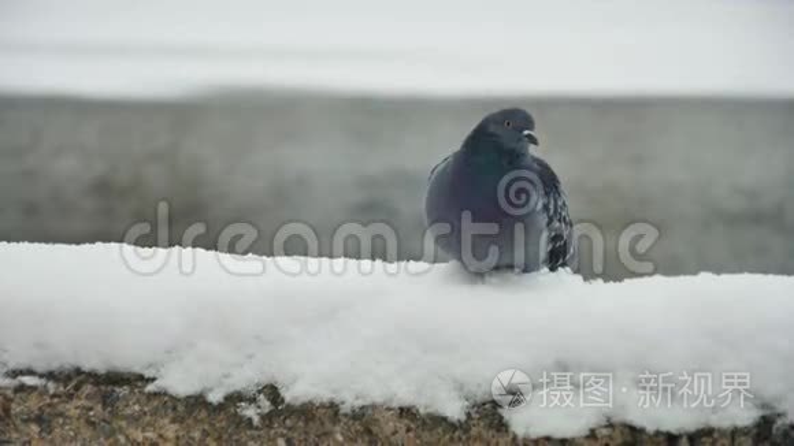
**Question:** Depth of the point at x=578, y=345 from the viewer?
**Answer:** 980mm

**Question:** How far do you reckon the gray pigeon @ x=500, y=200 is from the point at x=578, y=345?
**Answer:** 243mm

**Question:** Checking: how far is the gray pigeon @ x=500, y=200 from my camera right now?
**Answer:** 1173mm

